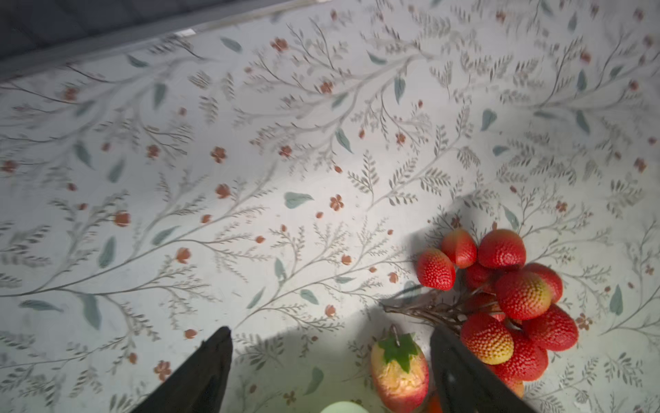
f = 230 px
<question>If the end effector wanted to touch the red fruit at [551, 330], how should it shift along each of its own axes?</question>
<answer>The fingertips will meet the red fruit at [551, 330] after a gripper-frame move of 18.6 cm to the right, 8.6 cm down and 6.6 cm forward.</answer>
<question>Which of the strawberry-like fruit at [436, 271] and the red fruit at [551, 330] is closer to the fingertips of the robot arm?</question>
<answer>It would be the strawberry-like fruit.</answer>
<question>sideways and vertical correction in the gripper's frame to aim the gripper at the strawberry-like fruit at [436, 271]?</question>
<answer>The gripper should go 10.7 cm to the right and 6.8 cm down.</answer>
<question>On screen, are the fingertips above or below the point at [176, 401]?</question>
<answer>In the camera image, the fingertips are above the point at [176, 401].</answer>
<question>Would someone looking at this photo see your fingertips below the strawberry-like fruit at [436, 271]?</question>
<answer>Yes.</answer>
